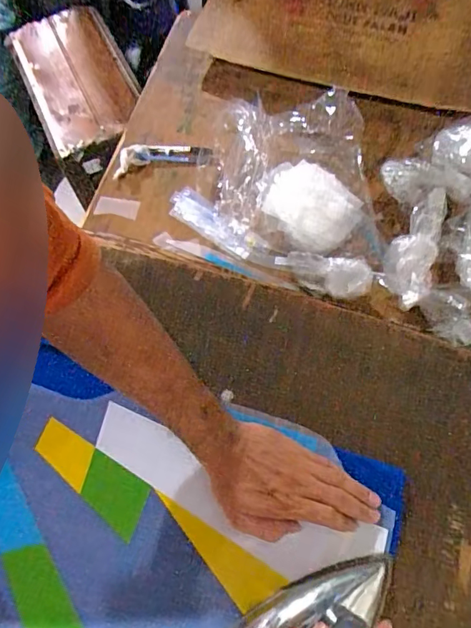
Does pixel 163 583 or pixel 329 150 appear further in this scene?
pixel 329 150

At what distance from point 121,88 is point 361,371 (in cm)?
90.3

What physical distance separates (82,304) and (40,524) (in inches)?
10.48

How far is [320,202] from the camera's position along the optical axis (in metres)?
0.64

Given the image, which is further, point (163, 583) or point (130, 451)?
point (130, 451)

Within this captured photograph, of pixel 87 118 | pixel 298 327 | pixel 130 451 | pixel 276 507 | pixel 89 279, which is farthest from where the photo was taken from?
pixel 87 118

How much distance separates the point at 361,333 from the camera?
1.793 feet

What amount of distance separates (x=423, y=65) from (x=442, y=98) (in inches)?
2.31

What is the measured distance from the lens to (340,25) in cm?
71.9

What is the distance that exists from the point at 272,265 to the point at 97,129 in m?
0.64

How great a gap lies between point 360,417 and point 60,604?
1.164 feet

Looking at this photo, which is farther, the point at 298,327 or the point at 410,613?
the point at 298,327

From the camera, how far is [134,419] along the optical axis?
20.26 inches

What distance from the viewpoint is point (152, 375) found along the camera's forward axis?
0.40m

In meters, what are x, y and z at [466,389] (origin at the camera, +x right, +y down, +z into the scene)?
(0.258, 0.084, 0.518)

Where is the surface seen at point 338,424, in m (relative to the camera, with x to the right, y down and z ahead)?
(0.113, 0.121, 0.508)

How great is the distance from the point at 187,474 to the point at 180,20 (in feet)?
2.40

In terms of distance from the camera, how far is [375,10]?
0.71 meters

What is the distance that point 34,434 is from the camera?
514 millimetres

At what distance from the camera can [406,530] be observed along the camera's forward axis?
46.6 cm

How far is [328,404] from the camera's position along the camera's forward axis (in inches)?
20.42

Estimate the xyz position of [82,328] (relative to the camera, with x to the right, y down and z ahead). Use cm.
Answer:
(-12.1, 1.1, 36.7)

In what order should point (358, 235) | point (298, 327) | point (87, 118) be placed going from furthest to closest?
point (87, 118), point (358, 235), point (298, 327)
